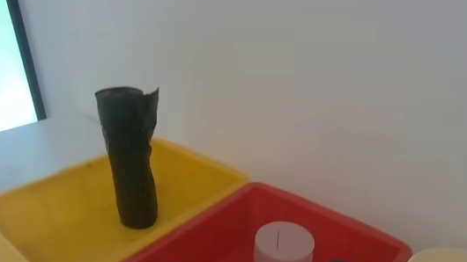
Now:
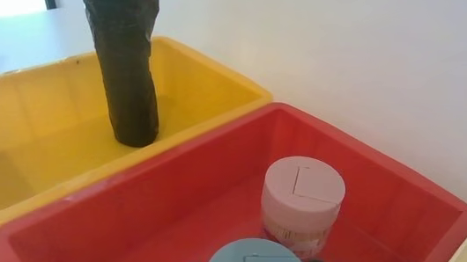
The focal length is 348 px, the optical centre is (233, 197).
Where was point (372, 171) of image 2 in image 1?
[332, 227]
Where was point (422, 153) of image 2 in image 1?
[369, 209]
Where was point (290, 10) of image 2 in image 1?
[254, 113]
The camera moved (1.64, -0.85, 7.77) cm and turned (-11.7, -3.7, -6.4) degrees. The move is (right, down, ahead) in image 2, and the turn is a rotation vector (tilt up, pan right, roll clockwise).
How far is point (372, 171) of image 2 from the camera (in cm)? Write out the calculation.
Same point in image 1: (332, 227)
Lens distortion: small
Corrected for the turn = (332, 227) rotated by (11.7, 3.7, 6.4) degrees = (357, 168)
Shift in x = 357 - 372 = -15 px
Pixels from centre = 357 - 233 = 124 px
Depth = (focal length * move right - pixels from centre * move ahead) / shift = (348 * 1.64 - 124 * 7.77) / (-15) = (570.72 - 963.48) / (-15) = -392.76 / (-15) = 26.2 cm
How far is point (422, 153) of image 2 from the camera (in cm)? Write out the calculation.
Same point in image 1: (369, 209)
Lens distortion: small
Corrected for the turn = (369, 209) rotated by (11.7, 3.7, 6.4) degrees = (399, 154)
Shift in x = 399 - 422 = -23 px
Pixels from centre = 399 - 233 = 166 px
Depth = (focal length * move right - pixels from centre * move ahead) / shift = (348 * 1.64 - 166 * 7.77) / (-23) = (570.72 - 1289.82) / (-23) = -719.1 / (-23) = 31.3 cm
